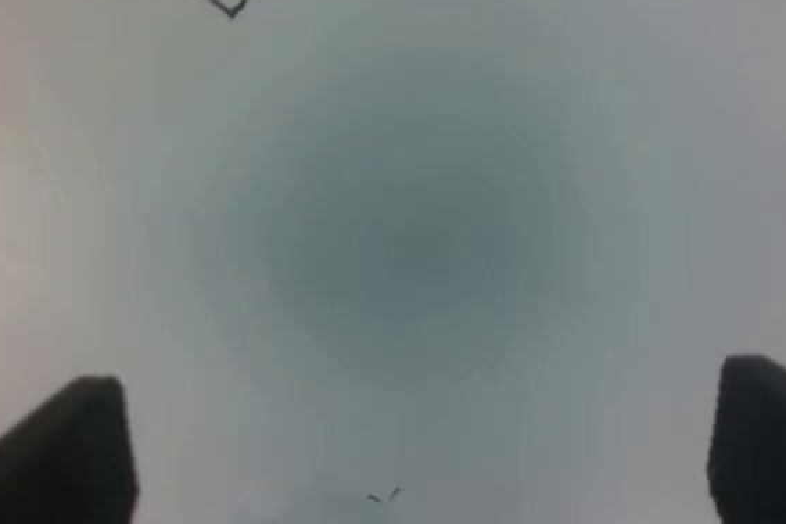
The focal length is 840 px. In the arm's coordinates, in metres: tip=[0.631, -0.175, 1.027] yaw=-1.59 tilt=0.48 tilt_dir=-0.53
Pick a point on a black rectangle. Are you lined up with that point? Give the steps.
Black rectangle: at (233, 7)
Where the gripper would land: (221, 270)
Error right in the image ~ 0.004 m
Error up in the image ~ 0.117 m
Image right, in the arm's axes = (cos(yaw), sin(yaw)) = (cos(-1.59), sin(-1.59)) = (-0.019, -1.000)
Image up, in the arm's axes = (-sin(yaw), cos(yaw)) = (1.000, -0.019)
Move = error right * image right + error up * image up = 0.004 * (-0.019, -1.000) + 0.117 * (1.000, -0.019) = (0.117, -0.006) m
New position = tip + move = (0.631, -0.175) + (0.117, -0.006) = (0.748, -0.181) m
Distance to move = sqrt(0.117**2 + (-0.006)**2) = 0.117 m
Lined up (within 0.02 m)? 0.117 >= 0.02, so no
